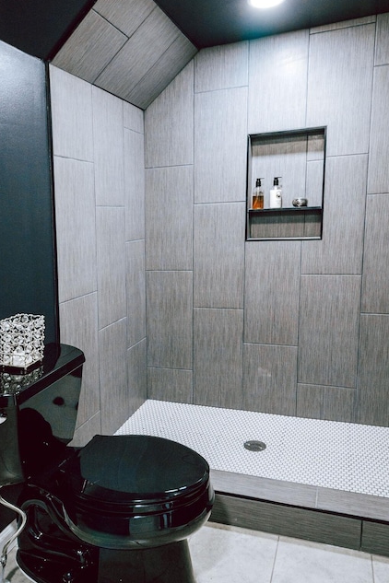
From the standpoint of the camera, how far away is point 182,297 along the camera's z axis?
112 inches

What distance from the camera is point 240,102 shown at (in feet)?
8.24

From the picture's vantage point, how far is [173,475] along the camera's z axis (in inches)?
56.5

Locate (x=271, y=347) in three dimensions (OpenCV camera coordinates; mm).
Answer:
(491, 354, 2707)

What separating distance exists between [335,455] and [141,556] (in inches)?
47.6

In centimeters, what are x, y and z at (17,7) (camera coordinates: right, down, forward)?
(-66, -106, 149)

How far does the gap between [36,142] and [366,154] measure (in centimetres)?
176

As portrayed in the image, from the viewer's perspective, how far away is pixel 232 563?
1.77m

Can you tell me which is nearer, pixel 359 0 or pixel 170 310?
pixel 359 0

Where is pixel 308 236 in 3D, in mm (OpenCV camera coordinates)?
(701, -348, 2581)

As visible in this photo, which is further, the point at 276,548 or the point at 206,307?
the point at 206,307

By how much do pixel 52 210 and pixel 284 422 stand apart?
188cm

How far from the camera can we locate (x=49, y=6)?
5.22 ft

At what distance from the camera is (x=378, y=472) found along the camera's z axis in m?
2.13

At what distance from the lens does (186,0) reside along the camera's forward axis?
1974mm

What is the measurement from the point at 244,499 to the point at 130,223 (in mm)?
1675

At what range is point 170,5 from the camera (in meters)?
2.02

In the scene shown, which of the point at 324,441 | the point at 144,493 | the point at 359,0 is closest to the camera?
the point at 144,493

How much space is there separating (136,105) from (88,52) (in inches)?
26.9

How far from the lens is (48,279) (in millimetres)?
1913

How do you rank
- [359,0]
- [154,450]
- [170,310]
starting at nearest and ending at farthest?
[154,450], [359,0], [170,310]

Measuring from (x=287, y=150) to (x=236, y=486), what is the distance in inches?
74.9

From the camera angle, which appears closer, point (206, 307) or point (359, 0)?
point (359, 0)
